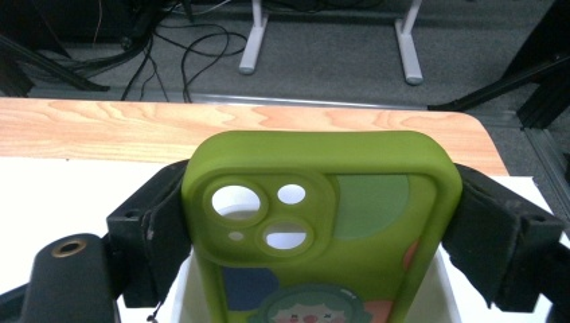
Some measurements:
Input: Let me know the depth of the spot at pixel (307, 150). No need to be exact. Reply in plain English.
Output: 75 millimetres from the camera.
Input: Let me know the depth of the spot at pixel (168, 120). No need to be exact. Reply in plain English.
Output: 315 millimetres from the camera.
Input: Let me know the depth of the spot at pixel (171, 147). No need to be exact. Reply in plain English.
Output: 291 millimetres from the camera.
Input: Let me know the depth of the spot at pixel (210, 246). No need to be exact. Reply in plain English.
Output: 85 millimetres from the camera.
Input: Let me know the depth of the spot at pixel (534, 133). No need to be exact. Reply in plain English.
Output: 1138 millimetres from the camera.
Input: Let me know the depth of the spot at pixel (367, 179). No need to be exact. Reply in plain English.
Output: 76 millimetres from the camera.
